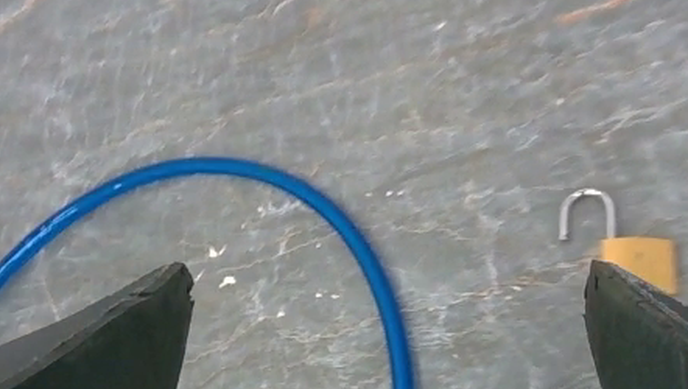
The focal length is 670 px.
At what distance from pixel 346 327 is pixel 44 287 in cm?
23.2

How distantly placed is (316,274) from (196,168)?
127 millimetres

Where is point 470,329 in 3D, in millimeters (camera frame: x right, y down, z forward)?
(71, 75, 371)

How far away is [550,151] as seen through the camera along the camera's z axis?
1.312 feet

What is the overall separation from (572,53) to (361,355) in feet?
0.760

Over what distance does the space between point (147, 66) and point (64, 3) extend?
0.137 metres

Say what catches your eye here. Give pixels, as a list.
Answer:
- brass padlock (638,262)

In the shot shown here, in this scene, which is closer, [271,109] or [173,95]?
[271,109]

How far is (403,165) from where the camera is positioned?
1.415 feet

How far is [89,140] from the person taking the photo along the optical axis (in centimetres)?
53.9

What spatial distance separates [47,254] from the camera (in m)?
0.502

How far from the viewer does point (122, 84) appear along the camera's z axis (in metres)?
0.553

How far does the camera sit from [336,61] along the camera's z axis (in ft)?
1.603

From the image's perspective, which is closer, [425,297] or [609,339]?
[609,339]

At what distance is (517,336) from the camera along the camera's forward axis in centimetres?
35.9

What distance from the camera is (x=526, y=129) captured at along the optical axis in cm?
41.2

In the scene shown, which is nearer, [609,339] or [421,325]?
[609,339]

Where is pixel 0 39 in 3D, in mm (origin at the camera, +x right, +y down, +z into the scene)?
(-311, -141, 635)
